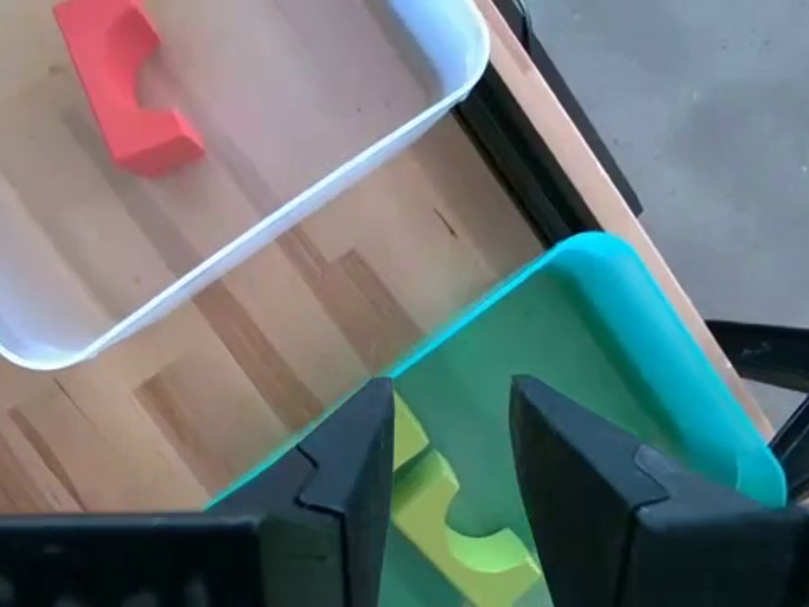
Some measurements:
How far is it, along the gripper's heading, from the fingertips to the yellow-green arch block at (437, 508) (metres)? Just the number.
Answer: 0.08
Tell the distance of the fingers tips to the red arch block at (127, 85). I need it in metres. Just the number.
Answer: 0.20
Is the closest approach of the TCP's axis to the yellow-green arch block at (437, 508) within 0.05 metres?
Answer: No
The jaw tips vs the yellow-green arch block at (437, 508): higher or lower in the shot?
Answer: Higher
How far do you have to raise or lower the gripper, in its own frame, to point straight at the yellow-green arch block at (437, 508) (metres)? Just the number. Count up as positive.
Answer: -0.10
